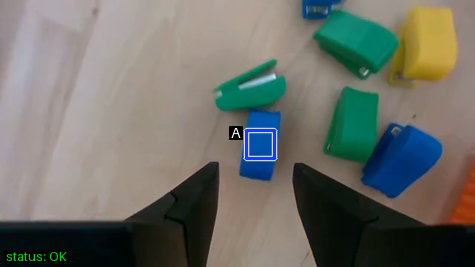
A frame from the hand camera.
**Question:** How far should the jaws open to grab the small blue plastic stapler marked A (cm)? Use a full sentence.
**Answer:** The real-world width of the small blue plastic stapler marked A is close to 1.8 centimetres.

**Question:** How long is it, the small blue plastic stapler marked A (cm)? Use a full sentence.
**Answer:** The overall length of the small blue plastic stapler marked A works out to 3.7 centimetres.

